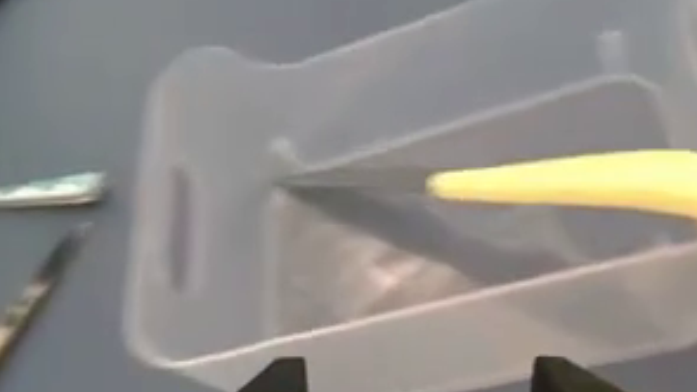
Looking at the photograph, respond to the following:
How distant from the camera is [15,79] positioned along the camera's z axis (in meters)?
0.506

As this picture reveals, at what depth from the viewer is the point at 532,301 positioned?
0.214 metres

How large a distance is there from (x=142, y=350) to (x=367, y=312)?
99 millimetres

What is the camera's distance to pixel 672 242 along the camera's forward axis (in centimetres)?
27.0

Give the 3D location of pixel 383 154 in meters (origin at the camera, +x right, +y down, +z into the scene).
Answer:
(0.016, -0.018, 0.343)

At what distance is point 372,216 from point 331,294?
0.127ft

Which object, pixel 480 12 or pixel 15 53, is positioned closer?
pixel 480 12

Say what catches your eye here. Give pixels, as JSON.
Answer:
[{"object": "clear tub", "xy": [447, 223]}]

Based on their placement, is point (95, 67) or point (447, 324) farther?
point (95, 67)

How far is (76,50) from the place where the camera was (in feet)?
1.620

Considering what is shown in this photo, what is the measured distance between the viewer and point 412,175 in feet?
1.080

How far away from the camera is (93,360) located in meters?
0.349

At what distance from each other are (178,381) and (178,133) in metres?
0.107

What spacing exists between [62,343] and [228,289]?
0.371 feet

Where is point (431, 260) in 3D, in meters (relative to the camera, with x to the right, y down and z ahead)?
(0.033, 0.026, 0.305)

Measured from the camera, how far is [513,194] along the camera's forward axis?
239 millimetres

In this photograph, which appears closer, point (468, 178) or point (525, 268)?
point (468, 178)

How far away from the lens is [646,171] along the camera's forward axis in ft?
0.659
